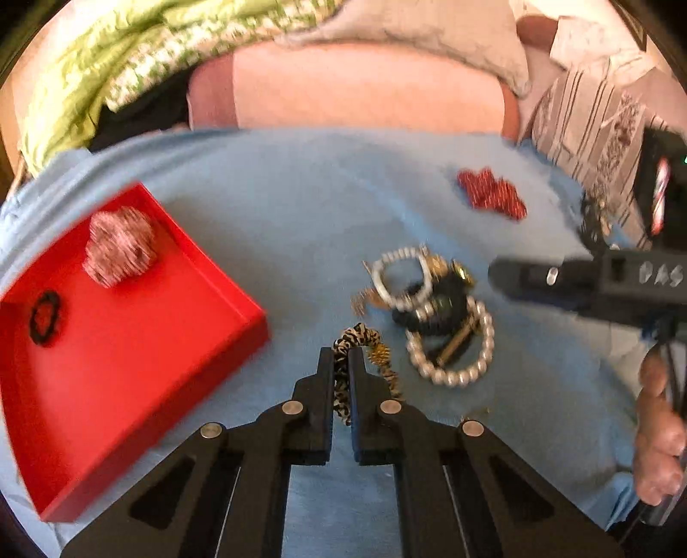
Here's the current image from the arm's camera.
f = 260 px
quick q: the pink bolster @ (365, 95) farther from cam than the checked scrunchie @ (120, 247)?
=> Yes.
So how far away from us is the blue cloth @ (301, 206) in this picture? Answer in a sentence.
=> From where the picture was taken, the blue cloth @ (301, 206) is about 24.9 cm away.
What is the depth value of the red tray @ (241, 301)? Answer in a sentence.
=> Along the camera's viewing axis, the red tray @ (241, 301) is 15.6 cm out.
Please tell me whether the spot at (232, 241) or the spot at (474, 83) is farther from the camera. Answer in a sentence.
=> Of the spot at (232, 241) and the spot at (474, 83), the one with the larger depth is the spot at (474, 83).
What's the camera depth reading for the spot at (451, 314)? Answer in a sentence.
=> Looking through the camera, the spot at (451, 314) is about 16.8 cm away.
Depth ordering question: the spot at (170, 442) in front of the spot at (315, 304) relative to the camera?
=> Yes.
